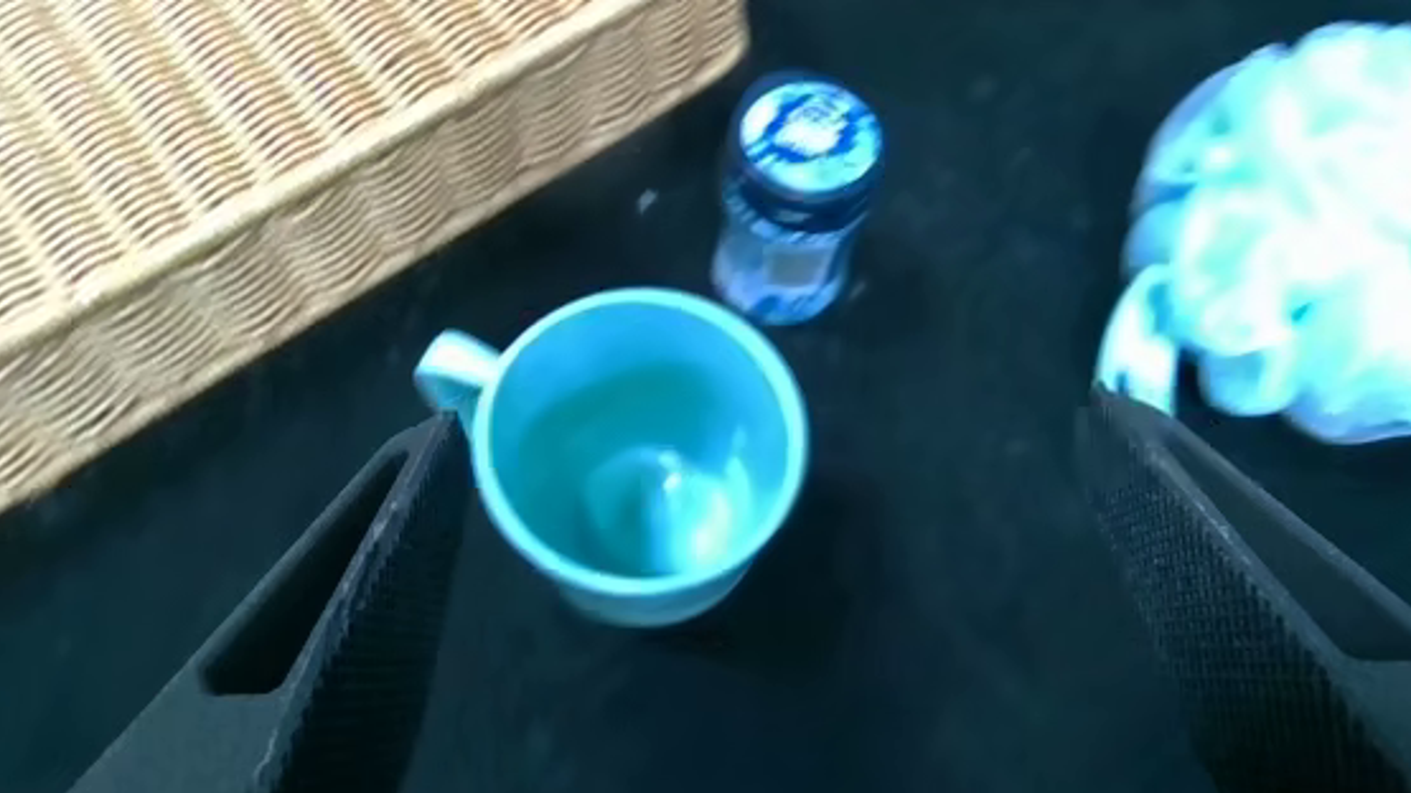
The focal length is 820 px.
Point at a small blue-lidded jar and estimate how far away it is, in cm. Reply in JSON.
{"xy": [804, 130], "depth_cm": 24.9}
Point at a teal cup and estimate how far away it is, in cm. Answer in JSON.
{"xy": [634, 410], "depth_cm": 26.8}
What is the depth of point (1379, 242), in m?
0.245
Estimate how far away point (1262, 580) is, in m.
0.082
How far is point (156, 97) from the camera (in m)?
0.327
